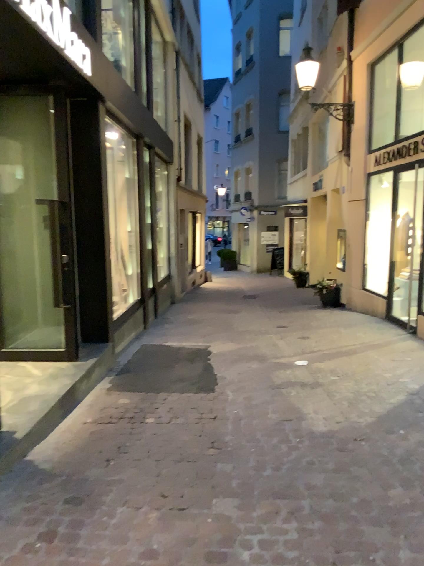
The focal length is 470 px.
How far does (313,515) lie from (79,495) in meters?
1.20

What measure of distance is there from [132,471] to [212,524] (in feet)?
2.26

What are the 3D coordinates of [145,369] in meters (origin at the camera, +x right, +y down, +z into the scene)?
(-0.69, 0.97, 4.89)

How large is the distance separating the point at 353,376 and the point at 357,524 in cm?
257

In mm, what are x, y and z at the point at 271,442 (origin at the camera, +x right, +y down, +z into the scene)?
(411, 1123, 3168)

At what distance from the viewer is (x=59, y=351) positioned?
4.70 metres

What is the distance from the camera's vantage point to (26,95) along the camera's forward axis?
433 cm

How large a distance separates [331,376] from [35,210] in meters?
3.34

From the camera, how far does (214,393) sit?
4.19m

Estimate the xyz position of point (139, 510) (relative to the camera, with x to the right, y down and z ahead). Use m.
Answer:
(-0.36, 1.16, 2.31)

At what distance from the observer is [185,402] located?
3934mm

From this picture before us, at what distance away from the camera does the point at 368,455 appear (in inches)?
117

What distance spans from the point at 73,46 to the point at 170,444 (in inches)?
124

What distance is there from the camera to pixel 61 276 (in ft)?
14.8

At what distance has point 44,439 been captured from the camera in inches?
121

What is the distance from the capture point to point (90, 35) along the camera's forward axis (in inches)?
171

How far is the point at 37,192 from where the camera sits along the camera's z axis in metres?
4.47

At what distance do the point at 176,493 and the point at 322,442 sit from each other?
1.17 m
